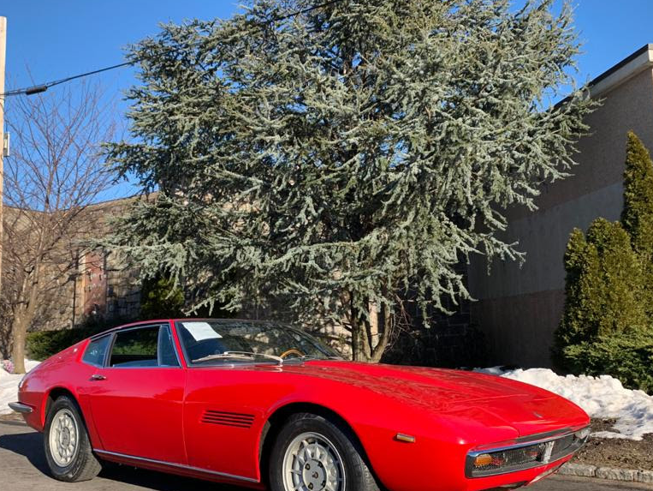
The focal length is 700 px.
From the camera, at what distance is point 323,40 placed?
11.5 metres

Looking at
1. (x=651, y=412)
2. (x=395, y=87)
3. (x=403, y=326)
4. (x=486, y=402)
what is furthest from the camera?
(x=403, y=326)

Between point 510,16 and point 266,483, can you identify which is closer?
point 266,483

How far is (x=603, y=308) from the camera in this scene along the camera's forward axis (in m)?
10.6

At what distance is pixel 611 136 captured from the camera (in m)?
12.6

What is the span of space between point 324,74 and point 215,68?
2.25 metres

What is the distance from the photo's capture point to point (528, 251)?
15.2 m

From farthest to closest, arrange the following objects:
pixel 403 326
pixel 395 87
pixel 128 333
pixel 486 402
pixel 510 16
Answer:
pixel 403 326 → pixel 510 16 → pixel 395 87 → pixel 128 333 → pixel 486 402

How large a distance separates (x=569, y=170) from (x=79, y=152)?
35.1 ft

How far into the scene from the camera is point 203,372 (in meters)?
4.97

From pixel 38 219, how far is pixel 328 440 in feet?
44.7

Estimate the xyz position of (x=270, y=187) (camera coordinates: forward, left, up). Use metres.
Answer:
(10.72, 0.85, 0.89)

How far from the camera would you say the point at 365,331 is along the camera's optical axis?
1202cm

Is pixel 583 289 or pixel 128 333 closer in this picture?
pixel 128 333

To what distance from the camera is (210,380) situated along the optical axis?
4.85 m

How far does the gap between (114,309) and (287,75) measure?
1151 centimetres

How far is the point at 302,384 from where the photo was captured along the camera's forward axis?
4.31 metres

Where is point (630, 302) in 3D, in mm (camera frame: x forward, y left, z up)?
(10540, -4500, -850)

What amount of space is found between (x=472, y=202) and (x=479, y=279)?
7.45m

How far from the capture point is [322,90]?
34.4 feet

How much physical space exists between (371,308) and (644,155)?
557cm

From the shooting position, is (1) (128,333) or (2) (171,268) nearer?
(1) (128,333)

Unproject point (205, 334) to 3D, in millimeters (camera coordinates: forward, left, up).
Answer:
(5392, 934, -688)
